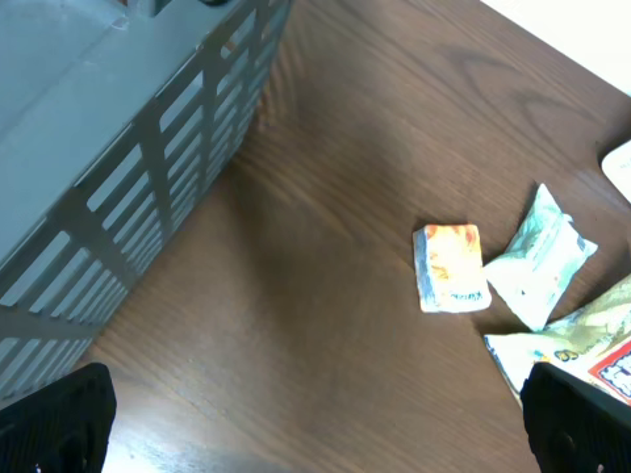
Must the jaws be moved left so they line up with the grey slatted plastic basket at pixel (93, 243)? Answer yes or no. Yes.
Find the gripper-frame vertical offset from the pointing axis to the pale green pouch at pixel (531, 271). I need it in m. The gripper should go 0.118 meters down.
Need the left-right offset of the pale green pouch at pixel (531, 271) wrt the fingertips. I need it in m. Close to 0.190 meters to the right.
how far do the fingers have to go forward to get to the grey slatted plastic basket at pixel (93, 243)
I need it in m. It's 0.064 meters.
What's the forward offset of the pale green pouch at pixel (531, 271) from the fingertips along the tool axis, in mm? It's 251 millimeters.
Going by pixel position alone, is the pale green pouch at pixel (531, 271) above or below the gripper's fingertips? The pale green pouch at pixel (531, 271) appears above the gripper's fingertips in the shot.
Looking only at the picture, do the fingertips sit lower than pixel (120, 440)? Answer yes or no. No.
